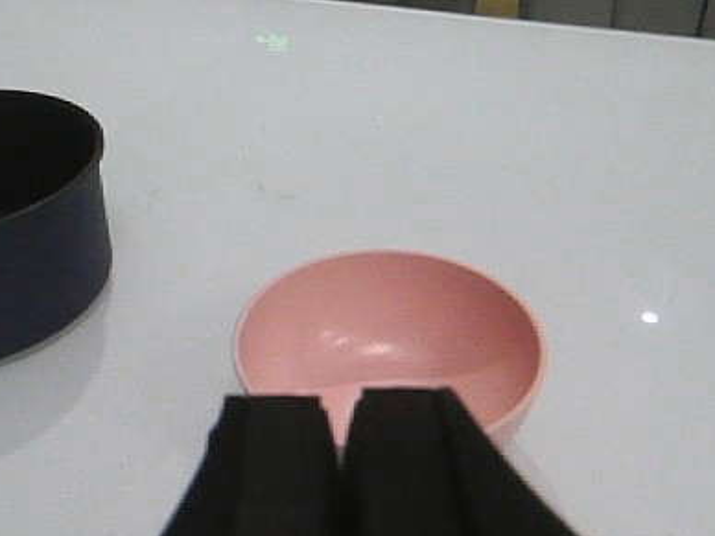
[INFO] depth of pixel (575, 126) (mm): 699
[INFO] pixel (15, 98) depth from viewpoint (mm): 533
[INFO] distance from camera to pixel (553, 177) (mm): 631
[INFO] d_depth(pixel (437, 35), pixel (555, 271)) (mm): 313
[INFO] pixel (365, 185)/pixel (308, 113) closer to camera: pixel (365, 185)
[INFO] Euclidean pixel (437, 35)–pixel (575, 126) (mm): 210
